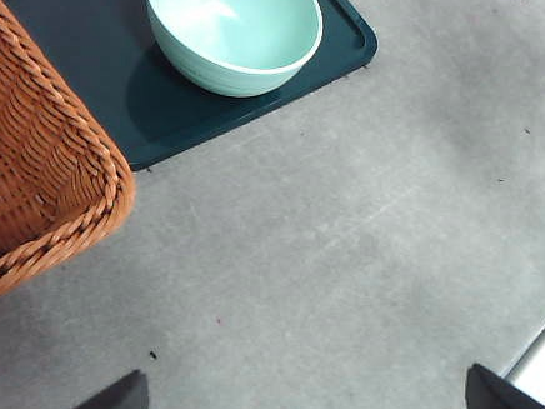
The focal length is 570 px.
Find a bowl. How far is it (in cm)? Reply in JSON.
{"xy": [234, 14], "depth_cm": 43.9}
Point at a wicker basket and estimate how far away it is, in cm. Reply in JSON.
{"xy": [48, 180], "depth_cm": 32.2}
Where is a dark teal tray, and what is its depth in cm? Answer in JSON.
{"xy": [81, 8], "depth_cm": 40.1}
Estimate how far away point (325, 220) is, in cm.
40.5
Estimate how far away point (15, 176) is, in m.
0.329
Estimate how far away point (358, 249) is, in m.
0.405
